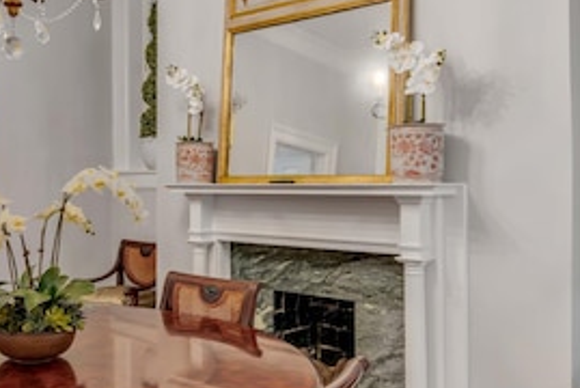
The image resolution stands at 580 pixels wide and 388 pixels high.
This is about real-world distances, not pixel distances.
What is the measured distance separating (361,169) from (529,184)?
0.64 m

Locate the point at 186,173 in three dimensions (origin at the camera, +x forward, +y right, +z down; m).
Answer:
(3.42, -0.54, -0.11)

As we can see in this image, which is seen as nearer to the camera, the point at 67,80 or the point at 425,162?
the point at 425,162

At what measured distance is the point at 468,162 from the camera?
9.38 feet

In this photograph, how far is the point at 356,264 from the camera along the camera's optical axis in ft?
10.2

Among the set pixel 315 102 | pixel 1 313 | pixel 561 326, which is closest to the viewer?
pixel 1 313

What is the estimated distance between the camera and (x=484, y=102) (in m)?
2.83

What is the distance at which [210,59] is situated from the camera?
141 inches

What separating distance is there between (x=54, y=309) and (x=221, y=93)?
2.01m

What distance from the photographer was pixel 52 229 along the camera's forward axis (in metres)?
4.21

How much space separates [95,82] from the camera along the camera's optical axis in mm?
4405

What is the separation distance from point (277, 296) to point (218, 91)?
1101 millimetres

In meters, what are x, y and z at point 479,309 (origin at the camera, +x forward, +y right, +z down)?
(2.86, 0.71, 0.45)

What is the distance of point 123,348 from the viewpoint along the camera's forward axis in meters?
1.95

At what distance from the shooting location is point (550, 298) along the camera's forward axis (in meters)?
2.70

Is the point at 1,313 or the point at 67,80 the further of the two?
the point at 67,80

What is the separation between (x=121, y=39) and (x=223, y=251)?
6.20 feet

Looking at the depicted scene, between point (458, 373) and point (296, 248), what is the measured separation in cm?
87

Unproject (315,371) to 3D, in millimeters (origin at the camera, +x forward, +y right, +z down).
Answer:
(1845, 56, 469)

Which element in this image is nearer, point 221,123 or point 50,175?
point 221,123

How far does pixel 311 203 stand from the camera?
314cm

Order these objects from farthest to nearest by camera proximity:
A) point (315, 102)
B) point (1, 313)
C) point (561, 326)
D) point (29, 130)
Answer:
point (29, 130)
point (315, 102)
point (561, 326)
point (1, 313)

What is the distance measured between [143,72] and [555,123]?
2.69 metres
